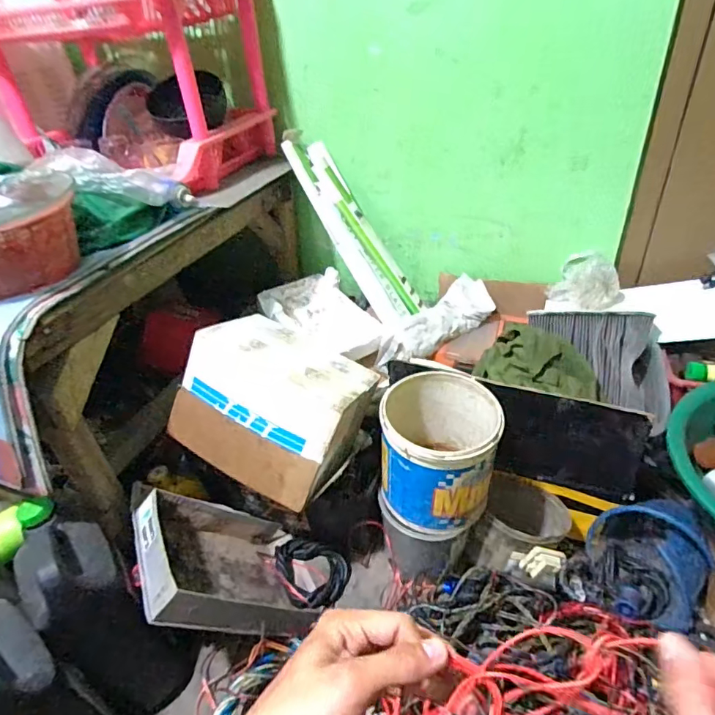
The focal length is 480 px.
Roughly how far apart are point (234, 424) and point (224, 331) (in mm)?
149

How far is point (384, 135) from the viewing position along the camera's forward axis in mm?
969

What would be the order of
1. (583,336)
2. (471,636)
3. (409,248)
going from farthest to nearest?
(409,248) → (583,336) → (471,636)

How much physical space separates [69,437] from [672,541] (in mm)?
979

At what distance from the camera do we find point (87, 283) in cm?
62.5

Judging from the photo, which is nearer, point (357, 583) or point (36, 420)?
point (36, 420)

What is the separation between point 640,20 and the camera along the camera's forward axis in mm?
759

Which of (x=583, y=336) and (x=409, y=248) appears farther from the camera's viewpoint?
(x=409, y=248)

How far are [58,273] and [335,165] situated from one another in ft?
1.968

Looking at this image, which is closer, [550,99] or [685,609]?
[685,609]

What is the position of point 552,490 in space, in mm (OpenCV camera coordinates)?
(340, 231, 843)

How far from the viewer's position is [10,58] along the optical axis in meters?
0.868

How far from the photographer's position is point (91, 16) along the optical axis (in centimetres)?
70.2

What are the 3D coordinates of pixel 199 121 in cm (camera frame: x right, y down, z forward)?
(-27.1, -40.6, 80.6)

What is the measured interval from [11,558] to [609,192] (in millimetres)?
1190

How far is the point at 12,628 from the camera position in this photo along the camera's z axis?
0.608 metres

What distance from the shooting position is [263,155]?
3.264 ft

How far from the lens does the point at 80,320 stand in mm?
631

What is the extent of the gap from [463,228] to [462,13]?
389mm

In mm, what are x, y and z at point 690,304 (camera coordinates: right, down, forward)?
(590, -95, 852)

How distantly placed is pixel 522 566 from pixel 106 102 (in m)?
1.123

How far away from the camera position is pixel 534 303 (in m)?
1.015

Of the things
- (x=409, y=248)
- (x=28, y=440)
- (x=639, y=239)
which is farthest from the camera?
(x=409, y=248)
